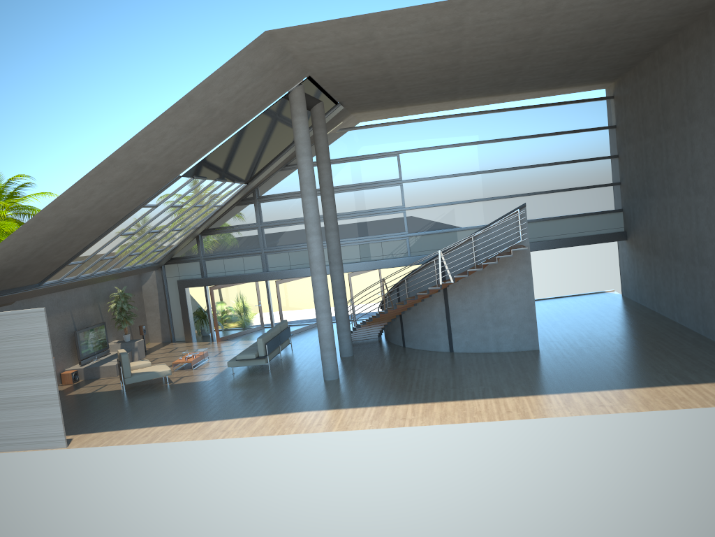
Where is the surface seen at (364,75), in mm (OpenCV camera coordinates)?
(159, -4630, 14849)

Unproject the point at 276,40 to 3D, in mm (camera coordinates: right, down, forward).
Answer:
(-1464, -4139, 11243)

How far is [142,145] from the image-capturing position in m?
11.8

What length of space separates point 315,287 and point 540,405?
5827 millimetres

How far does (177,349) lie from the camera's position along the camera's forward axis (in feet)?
69.9

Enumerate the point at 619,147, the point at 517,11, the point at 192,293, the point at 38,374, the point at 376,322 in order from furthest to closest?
the point at 192,293
the point at 619,147
the point at 376,322
the point at 38,374
the point at 517,11

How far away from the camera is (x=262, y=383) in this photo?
1524 centimetres

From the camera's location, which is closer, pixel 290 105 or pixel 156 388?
pixel 290 105

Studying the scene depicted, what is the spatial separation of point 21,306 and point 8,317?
5239 mm

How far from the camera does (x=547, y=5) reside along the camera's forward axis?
1106cm

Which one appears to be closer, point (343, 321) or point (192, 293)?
point (343, 321)

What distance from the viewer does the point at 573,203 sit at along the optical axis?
20613 mm

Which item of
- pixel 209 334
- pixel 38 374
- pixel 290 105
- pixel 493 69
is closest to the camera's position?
pixel 38 374

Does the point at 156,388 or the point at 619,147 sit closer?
the point at 156,388

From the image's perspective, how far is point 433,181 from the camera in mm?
20412

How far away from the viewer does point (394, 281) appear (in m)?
34.4

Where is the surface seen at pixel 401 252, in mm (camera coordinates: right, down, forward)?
(1479, -547, 20659)

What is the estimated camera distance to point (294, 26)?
10.6 metres

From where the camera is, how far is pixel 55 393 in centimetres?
1194

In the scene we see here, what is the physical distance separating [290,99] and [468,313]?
6818mm

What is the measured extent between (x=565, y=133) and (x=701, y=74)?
6.88 metres

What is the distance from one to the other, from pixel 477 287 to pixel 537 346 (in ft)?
6.74

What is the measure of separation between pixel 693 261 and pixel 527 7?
25.9ft
